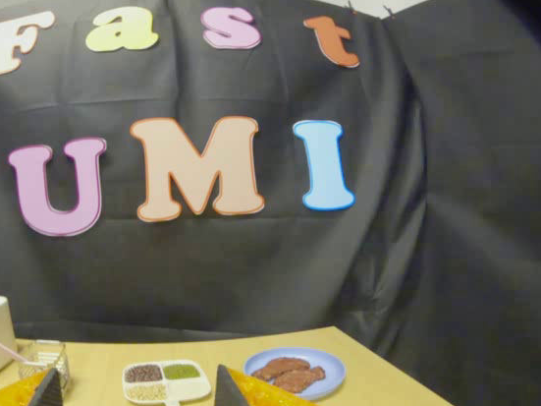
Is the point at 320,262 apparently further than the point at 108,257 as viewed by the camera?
Yes

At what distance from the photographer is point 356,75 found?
1.038m

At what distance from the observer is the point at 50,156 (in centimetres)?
73.0

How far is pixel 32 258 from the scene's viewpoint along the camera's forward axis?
69.0cm

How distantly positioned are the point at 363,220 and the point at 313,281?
0.801 feet

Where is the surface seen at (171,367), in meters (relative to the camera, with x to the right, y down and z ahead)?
(-0.157, 0.336, 0.487)

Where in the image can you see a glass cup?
(44, 360)

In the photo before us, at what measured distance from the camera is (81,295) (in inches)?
28.33

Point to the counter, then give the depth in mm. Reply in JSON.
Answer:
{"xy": [393, 402], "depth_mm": 418}

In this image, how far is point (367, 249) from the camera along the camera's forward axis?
0.916 meters

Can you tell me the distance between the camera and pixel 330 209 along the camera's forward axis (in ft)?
2.999

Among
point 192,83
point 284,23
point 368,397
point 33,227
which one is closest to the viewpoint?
point 368,397

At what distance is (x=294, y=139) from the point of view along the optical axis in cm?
92.4

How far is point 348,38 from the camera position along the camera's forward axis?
3.508 feet

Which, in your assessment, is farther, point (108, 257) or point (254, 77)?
point (254, 77)

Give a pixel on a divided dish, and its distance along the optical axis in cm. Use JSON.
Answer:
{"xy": [166, 381], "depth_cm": 43.6}

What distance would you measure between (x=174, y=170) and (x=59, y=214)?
1.125 ft

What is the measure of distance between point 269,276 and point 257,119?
49.7cm

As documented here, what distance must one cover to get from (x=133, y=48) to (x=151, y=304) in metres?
0.879

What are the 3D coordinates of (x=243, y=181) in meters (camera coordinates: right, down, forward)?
(-0.068, -0.065, 0.857)

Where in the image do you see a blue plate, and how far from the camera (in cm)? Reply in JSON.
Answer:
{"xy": [333, 375], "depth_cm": 50.1}
